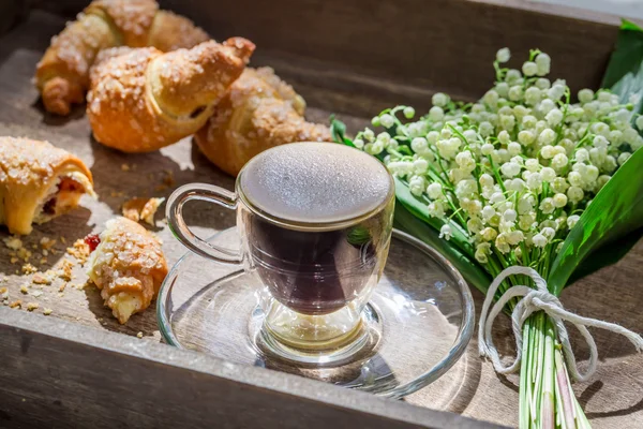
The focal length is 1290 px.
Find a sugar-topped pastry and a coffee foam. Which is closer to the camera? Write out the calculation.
Sugar-topped pastry: pixel (160, 91), depth ≈ 66.7 cm
Coffee foam: pixel (315, 182), depth ≈ 53.7 cm
Depths: 53.7 < 66.7
Closer: coffee foam
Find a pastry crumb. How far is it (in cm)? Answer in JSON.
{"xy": [141, 209], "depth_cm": 64.6}
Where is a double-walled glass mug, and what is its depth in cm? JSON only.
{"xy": [304, 241], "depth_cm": 52.4}
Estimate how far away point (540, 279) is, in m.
0.564
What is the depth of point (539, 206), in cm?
58.8
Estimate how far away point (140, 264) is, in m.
0.590
